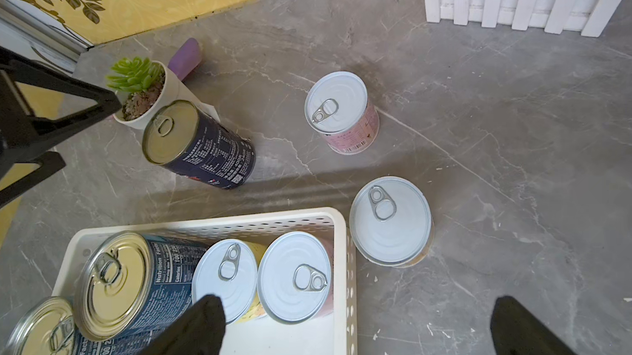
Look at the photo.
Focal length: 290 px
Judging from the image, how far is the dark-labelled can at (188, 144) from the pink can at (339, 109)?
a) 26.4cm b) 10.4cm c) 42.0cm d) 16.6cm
d)
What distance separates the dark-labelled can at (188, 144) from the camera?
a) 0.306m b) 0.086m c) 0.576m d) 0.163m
a)
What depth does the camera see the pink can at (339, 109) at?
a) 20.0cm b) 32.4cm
b)
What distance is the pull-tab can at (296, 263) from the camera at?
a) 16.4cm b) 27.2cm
b)
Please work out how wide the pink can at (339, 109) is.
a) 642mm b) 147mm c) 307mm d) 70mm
d)
